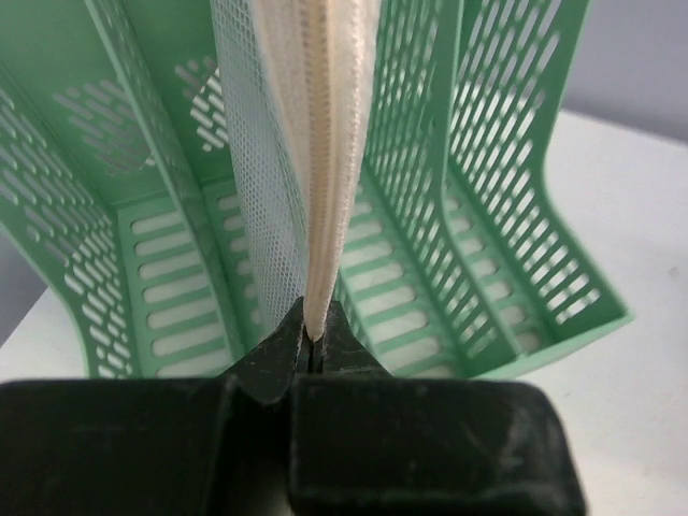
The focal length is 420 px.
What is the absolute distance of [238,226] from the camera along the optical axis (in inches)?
15.14

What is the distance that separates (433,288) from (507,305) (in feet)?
0.23

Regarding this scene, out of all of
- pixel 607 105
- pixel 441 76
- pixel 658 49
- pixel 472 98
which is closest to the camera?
pixel 441 76

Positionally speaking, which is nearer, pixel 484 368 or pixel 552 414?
pixel 552 414

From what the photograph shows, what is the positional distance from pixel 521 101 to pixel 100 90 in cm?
29.6

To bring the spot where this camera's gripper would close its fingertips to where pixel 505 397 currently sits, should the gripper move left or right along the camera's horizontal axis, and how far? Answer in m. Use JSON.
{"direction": "right", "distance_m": 0.019}

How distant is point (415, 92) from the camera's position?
11.03 inches

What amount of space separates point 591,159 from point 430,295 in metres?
0.25

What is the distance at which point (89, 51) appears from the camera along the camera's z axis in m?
0.25

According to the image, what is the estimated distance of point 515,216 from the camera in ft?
1.14

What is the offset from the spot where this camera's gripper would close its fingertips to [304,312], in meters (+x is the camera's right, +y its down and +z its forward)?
(-0.004, -0.002, -0.027)

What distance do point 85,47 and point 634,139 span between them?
20.32 inches

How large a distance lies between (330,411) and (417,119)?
0.28 metres

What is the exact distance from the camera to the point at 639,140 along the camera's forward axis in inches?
17.85

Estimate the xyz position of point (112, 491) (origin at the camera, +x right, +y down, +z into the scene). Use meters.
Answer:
(-0.016, 0.016, 0.029)

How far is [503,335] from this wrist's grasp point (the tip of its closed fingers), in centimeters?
15.7

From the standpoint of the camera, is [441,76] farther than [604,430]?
No

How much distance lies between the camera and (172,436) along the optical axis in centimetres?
3.2

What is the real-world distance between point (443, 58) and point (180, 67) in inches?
6.95

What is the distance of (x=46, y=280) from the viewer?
0.22 m

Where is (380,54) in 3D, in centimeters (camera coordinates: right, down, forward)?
(3.3, -15.4, 31.1)

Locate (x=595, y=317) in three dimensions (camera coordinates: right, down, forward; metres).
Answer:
(0.181, 0.039, 0.291)

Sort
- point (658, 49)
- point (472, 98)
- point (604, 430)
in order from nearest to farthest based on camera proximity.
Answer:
point (604, 430) → point (472, 98) → point (658, 49)

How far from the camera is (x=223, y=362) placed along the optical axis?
0.33m

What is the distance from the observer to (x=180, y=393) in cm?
3.4

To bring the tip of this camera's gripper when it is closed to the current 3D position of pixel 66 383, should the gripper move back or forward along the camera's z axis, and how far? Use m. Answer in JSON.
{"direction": "back", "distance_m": 0.115}
